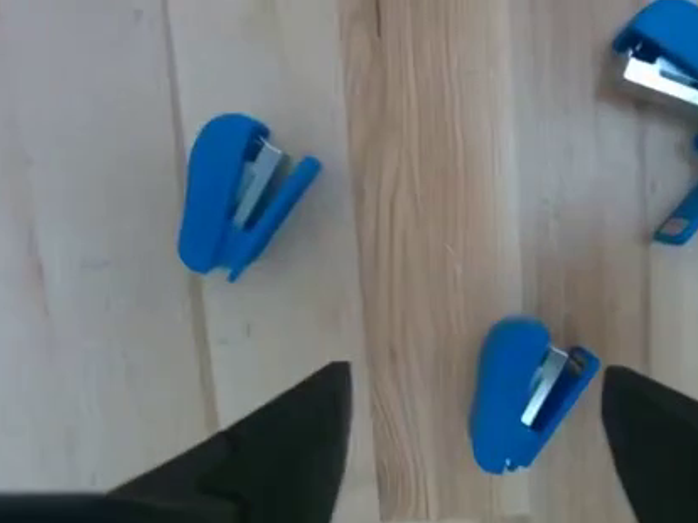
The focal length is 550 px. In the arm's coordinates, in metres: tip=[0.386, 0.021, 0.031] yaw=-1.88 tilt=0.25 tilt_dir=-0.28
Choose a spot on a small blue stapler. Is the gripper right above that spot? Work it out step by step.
Small blue stapler: pixel (525, 392)
Going straight down, the gripper lands at: (466, 342)
Error right in the picture: about 0.015 m
Error up in the picture: about -0.011 m
Picture right, in the arm's axes = (cos(yaw), sin(yaw)) = (cos(-1.88), sin(-1.88)) = (-0.304, -0.953)
Picture up, in the arm's axes = (-sin(yaw), cos(yaw)) = (0.953, -0.304)
Move = error right * picture right + error up * picture up = 0.015 * (-0.304, -0.953) + (-0.011) * (0.953, -0.304) = (-0.015, -0.011) m
New position = tip + move = (0.386, 0.021) + (-0.015, -0.011) = (0.371, 0.010) m
Length of the move = sqrt((-0.015)^2 + (-0.011)^2) = 0.019 m
Lined up (within 0.02 m)? 0.019 < 0.02, so yes
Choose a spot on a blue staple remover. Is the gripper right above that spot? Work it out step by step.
Blue staple remover: pixel (697, 90)
Going straight down, the gripper lands at: (466, 342)
Error right in the picture: about 0.053 m
Error up in the picture: about 0.063 m
Picture right, in the arm's axes = (cos(yaw), sin(yaw)) = (cos(-1.88), sin(-1.88)) = (-0.304, -0.953)
Picture up, in the arm's axes = (-sin(yaw), cos(yaw)) = (0.953, -0.304)
Move = error right * picture right + error up * picture up = 0.053 * (-0.304, -0.953) + 0.063 * (0.953, -0.304) = (0.044, -0.070) m
New position = tip + move = (0.386, 0.021) + (0.044, -0.070) = (0.430, -0.049) m
Length of the move = sqrt(0.044^2 + (-0.070)^2) = 0.083 m
Lined up (within 0.02 m)? 0.083 >= 0.02, so no
